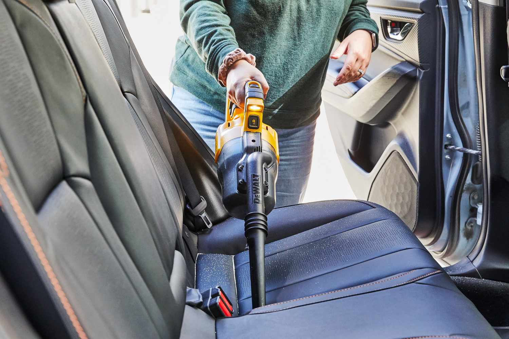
Which is closer to where the photo was taken from, the speaker grille at <396, 189> or point <214, 230>?
I'd say point <214, 230>.
What is the distance between the camera and the seat belt buckle at <210, 301>, in m?
Depth: 1.36 m.
Please report the distance between the lens and the handheld vacuum at <249, 175>. Answer in m.
Estimated at 1.50 m.
I want the one farther from the camera, point <429, 193> or point <93, 288>.
Point <429, 193>.
Quick one: depth of point <306, 260>, in m?
About 1.54 m.
From the handheld vacuum at <249, 175>, how far is the seat belt buckle at <210, 301>, in m?
Estimated: 0.29 m.
